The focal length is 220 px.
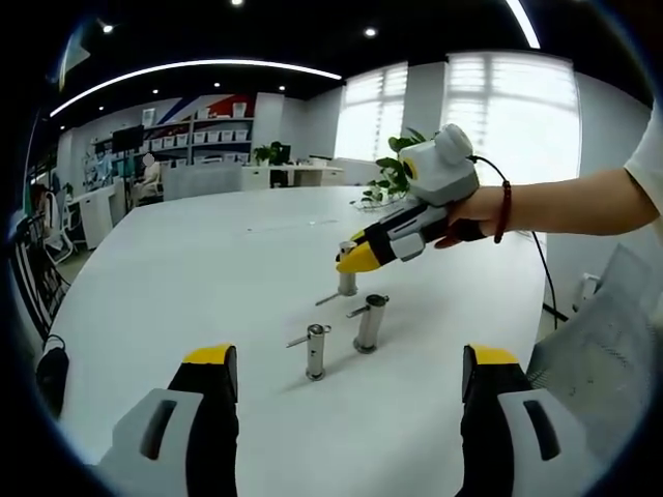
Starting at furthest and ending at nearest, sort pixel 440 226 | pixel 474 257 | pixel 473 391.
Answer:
pixel 474 257 → pixel 440 226 → pixel 473 391

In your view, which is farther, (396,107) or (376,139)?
(376,139)

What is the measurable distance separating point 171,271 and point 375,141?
11.706 ft

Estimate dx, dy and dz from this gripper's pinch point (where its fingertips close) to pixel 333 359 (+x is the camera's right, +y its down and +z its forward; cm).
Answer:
(-1.7, 5.0, 8.8)

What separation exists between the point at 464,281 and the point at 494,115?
244.4cm

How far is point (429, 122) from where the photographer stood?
2301mm

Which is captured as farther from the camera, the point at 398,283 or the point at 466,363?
the point at 398,283

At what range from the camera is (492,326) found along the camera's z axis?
0.851 feet

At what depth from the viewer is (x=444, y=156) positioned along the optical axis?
7.04 inches

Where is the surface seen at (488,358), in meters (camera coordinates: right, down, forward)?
(0.067, 0.050, 0.078)

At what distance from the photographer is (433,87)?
2077mm

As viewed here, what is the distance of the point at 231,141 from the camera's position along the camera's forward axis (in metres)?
4.01

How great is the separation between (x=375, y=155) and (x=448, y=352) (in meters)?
3.55

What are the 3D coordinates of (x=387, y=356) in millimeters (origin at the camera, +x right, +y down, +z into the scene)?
(45, 111, 213)

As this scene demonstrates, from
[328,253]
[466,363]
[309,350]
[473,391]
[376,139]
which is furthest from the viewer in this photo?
[376,139]

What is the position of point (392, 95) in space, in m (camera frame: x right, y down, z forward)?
(0.720, -2.462, 2.740)

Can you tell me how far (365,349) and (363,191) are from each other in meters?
1.16

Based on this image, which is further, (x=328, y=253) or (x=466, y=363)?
(x=328, y=253)

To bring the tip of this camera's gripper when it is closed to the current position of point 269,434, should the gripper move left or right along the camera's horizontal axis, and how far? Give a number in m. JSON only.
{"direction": "left", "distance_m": 0.063}

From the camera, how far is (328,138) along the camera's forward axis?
417.7 cm

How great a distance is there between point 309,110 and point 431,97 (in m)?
3.57

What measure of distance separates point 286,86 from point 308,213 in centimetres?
539.9

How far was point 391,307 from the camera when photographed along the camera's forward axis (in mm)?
294

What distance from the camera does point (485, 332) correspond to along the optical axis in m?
0.25

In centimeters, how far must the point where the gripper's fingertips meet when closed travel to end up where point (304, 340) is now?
5.3

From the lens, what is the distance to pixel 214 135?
372.2cm

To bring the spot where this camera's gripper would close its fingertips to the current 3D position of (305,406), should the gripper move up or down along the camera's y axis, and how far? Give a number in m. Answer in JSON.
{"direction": "down", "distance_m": 0.072}
